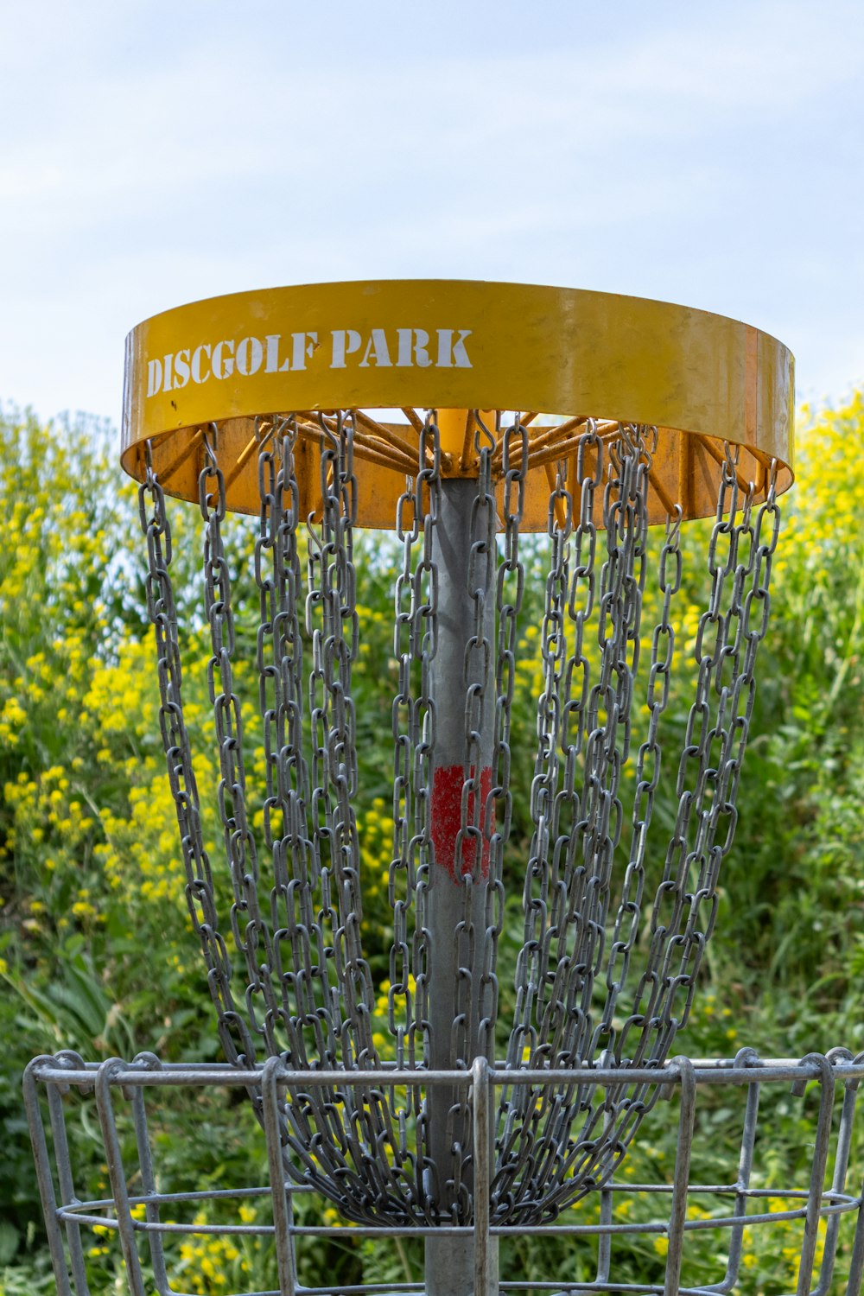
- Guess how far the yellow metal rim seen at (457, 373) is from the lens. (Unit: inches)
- 65.5 inches
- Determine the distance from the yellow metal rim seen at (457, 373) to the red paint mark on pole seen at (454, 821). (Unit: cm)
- 41.5 centimeters
